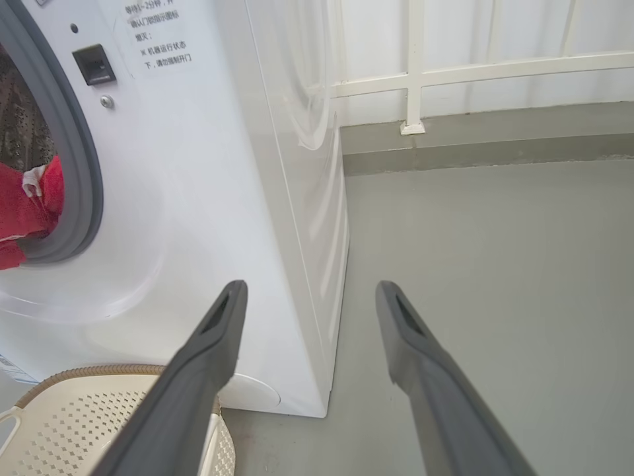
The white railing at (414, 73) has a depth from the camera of 102.6 centimeters.
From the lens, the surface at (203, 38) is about 17.4 centimeters away.
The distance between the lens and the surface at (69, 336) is 39.3 centimeters.
